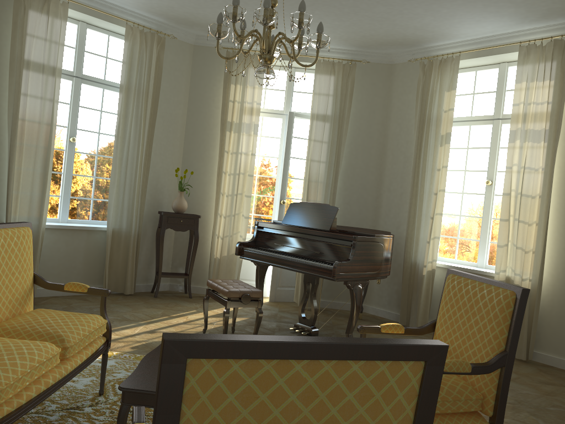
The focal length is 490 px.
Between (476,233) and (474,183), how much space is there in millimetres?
629

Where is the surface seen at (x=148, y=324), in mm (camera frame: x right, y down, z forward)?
(-1382, 1165, 5053)

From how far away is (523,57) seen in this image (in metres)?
5.37

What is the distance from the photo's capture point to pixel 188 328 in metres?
5.07

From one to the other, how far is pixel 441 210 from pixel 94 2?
4.87 metres

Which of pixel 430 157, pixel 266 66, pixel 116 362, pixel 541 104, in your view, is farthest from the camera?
pixel 430 157

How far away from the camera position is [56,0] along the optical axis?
5.47m

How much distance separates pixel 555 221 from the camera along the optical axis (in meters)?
5.19

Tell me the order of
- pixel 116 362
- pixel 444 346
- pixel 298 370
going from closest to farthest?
pixel 298 370 < pixel 444 346 < pixel 116 362

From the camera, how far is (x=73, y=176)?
6.23 meters

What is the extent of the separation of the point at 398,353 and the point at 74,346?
211cm

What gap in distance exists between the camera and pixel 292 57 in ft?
10.3

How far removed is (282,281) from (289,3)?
3658mm

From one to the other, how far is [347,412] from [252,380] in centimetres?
25

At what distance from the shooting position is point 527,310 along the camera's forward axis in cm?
513

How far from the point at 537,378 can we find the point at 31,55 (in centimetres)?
617

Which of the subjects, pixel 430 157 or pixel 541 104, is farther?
pixel 430 157

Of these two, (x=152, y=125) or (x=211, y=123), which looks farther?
(x=211, y=123)

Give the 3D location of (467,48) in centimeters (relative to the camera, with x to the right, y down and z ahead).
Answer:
(227, -201, 600)

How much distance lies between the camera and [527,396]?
410cm

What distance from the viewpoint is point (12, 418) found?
2068mm

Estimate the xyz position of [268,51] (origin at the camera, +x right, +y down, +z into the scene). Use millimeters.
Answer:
(-82, -977, 2972)

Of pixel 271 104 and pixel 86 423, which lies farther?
pixel 271 104
